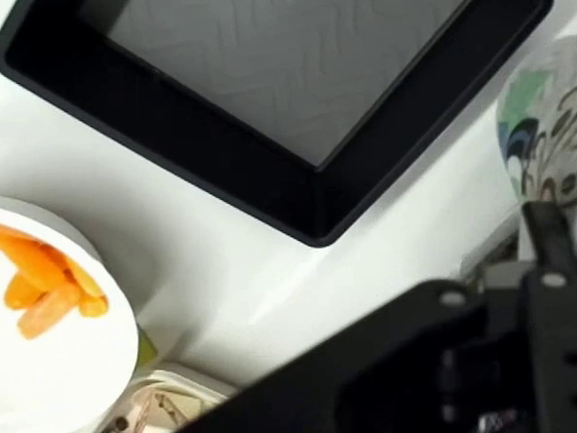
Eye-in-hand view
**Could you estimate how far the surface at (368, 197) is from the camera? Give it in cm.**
It's about 34.4cm away.

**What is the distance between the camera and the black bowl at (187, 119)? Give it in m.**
Looks like 0.355m.

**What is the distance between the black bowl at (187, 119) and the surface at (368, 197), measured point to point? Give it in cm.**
About 9.4cm apart.

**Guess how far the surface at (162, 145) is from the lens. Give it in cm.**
The camera is 33.4cm from the surface at (162, 145).

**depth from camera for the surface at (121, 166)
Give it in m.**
Looks like 0.396m.

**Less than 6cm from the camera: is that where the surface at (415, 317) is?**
no

